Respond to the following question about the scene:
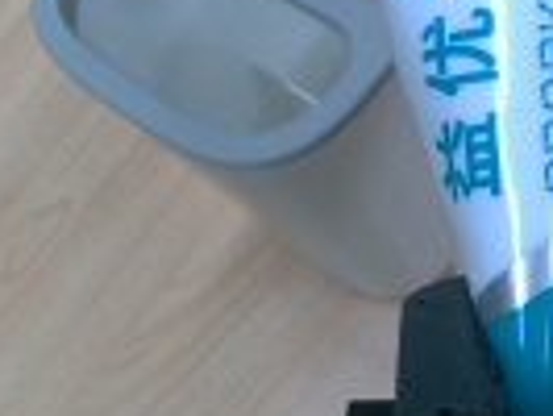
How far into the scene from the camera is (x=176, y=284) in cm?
29.0

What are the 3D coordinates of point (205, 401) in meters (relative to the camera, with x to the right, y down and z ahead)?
(-0.020, 0.058, 0.273)

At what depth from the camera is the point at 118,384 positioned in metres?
0.285

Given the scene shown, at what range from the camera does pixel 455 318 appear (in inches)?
3.64

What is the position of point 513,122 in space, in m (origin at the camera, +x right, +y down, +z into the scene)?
(0.024, -0.009, 0.089)

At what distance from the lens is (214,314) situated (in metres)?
0.282

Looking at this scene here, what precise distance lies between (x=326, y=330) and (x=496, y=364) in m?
0.179

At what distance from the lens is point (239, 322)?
0.912 ft

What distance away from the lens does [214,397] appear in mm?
272

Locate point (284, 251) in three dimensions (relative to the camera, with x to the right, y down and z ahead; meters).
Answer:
(0.004, 0.014, 0.281)

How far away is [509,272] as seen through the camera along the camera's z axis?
0.291ft

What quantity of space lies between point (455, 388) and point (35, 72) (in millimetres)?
282

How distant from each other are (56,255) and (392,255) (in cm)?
13.5

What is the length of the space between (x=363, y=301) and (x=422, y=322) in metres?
0.175

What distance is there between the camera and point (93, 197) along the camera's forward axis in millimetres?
311

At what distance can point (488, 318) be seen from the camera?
0.297ft
